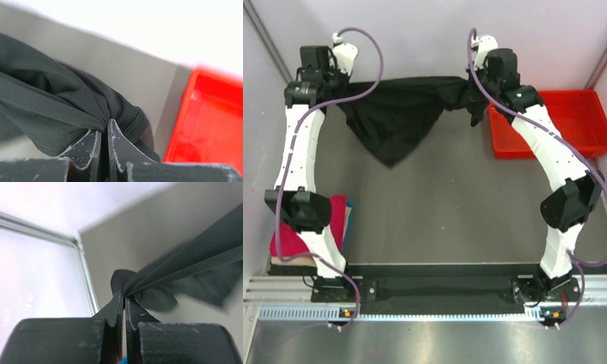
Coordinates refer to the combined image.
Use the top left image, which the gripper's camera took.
the cloth at 29,101 depth from viewpoint (centimetres): 13.2
the spot at 153,50 to the cloth at 29,101 straight line (centimetres): 39.5
the spot at 223,66 depth estimate (centimetres): 43.0
the spot at 170,129 observed depth (centimetres): 45.1
the spot at 168,36 depth value (centimetres): 41.2
